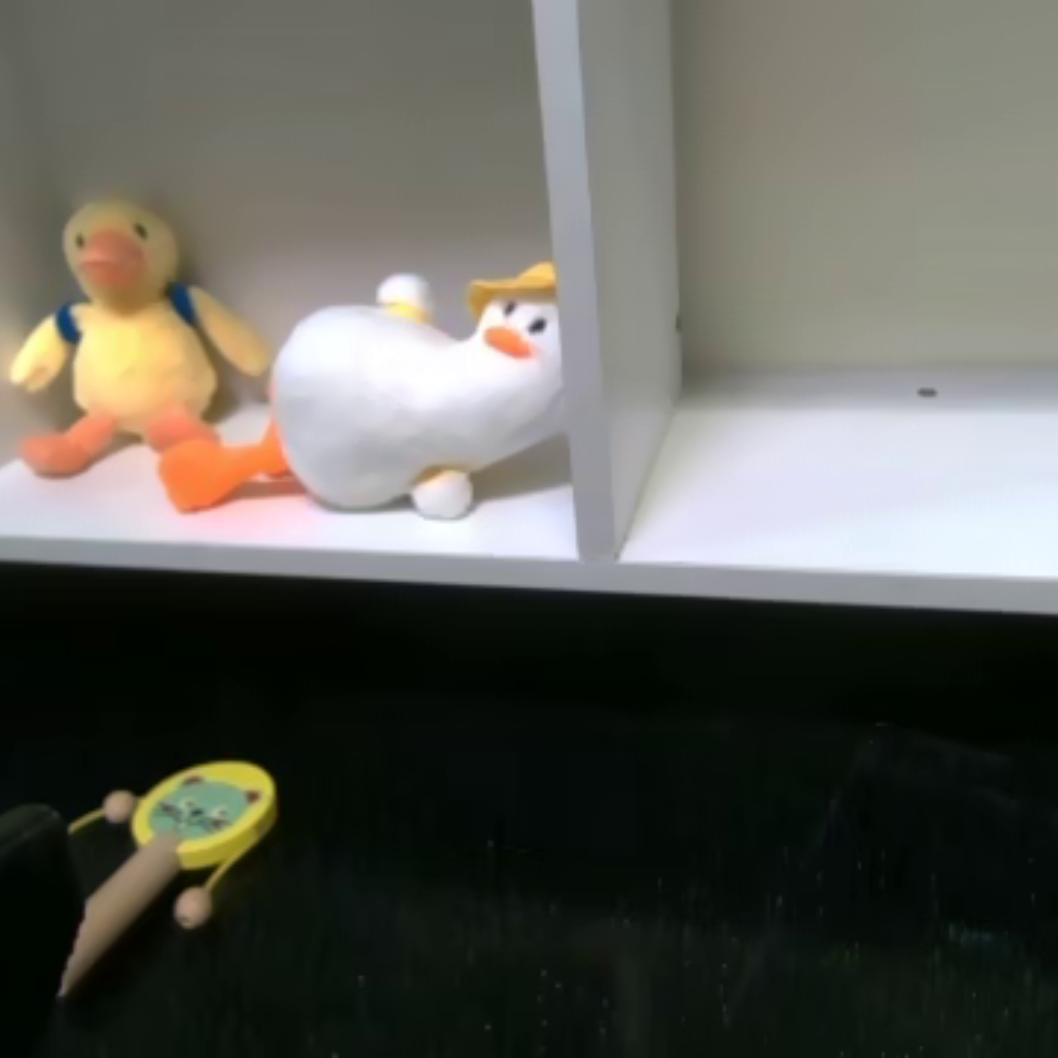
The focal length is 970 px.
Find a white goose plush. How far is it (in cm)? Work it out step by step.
Position in the image: (412, 407)
Edge pixels: (352, 307), (368, 506)
Apparent span = √((368 − 352)² + (506 − 307)²) = 200 px
Actual span ≈ 7.5 cm
Depth = focal length × actual span ÷ apparent span = 970 × 7.5 ÷ 200 = 36.4 cm
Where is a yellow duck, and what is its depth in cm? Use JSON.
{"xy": [145, 380], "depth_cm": 44.9}
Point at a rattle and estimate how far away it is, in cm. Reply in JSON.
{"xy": [204, 812], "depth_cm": 34.0}
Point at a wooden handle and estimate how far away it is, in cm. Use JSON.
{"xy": [113, 909], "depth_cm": 30.1}
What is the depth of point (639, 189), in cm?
34.5
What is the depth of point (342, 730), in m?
0.396
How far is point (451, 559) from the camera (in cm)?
33.8
